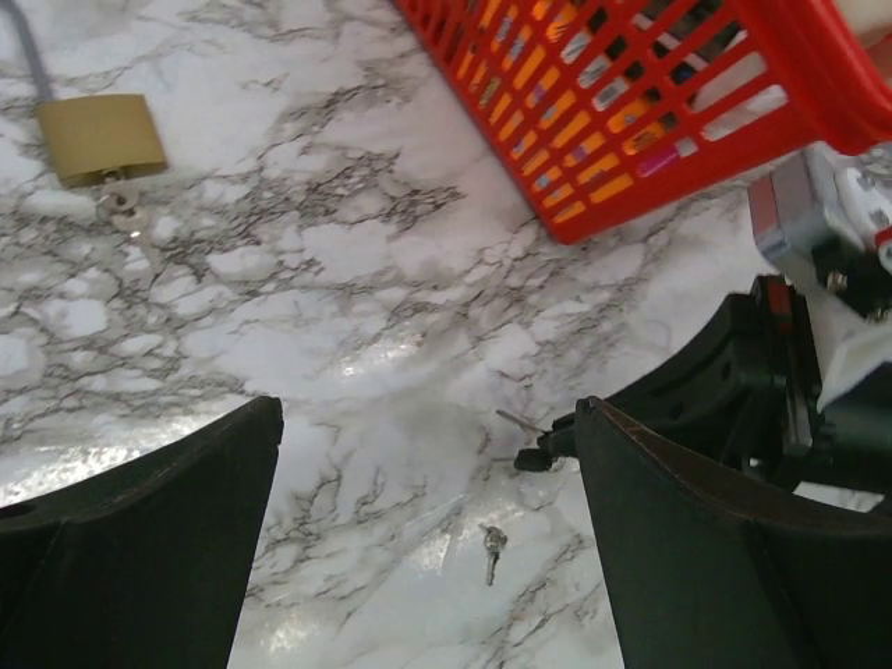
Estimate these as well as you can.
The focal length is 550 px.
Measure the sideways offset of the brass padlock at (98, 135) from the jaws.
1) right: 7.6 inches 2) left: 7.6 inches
2
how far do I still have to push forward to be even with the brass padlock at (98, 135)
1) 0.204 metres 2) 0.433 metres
1
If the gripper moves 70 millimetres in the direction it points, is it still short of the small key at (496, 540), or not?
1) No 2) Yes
1
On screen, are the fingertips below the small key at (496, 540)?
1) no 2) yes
1
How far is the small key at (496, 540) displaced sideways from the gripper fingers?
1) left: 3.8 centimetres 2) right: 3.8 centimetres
2
